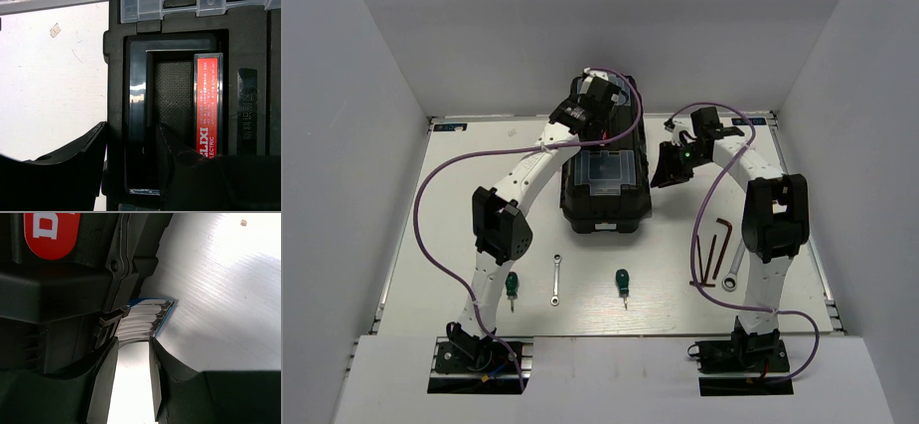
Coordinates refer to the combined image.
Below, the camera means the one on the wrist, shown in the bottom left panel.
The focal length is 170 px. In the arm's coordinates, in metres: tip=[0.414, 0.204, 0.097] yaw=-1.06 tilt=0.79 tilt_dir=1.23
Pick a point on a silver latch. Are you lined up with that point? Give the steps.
Silver latch: at (142, 318)
Spot straight below the gripper: (172, 317)
Gap right in the picture ≈ -0.020 m
Gap up in the picture ≈ 0.004 m
Picture right, in the arm's axes = (cos(yaw), sin(yaw)) = (cos(-1.06), sin(-1.06)) = (0.489, -0.872)
Picture up, in the arm's axes = (-sin(yaw), cos(yaw)) = (0.872, 0.489)
Move = gap right × picture right + gap up × picture up = -0.020 × (0.489, -0.872) + 0.004 × (0.872, 0.489) = (-0.006, 0.019) m
Goal = tip + move = (0.414, 0.204) + (-0.006, 0.019) = (0.408, 0.223) m
Length of the move = √((-0.006)² + 0.019²) = 0.01992 m
Lined up (within 0.02 m)? 0.01992 < 0.02, so yes
